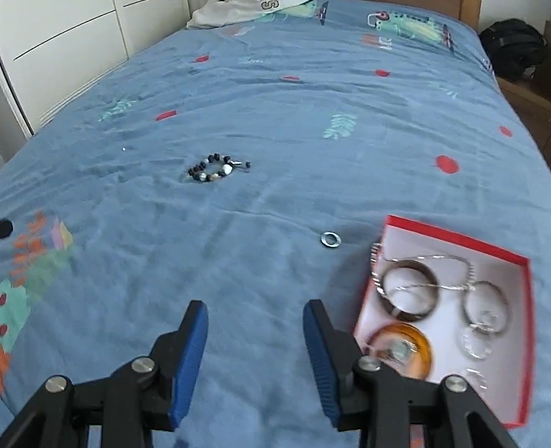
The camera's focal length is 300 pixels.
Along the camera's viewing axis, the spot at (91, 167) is 47.6 centimetres out.
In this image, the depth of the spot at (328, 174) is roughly 42.7 centimetres.
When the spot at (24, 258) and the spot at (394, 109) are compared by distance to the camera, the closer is the spot at (24, 258).
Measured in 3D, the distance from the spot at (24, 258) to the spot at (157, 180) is 26.3 centimetres.
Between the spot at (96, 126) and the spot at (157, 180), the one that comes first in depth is the spot at (157, 180).
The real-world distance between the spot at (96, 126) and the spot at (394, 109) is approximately 67.0 centimetres.
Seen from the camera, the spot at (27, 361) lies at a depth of 25.1 centimetres.
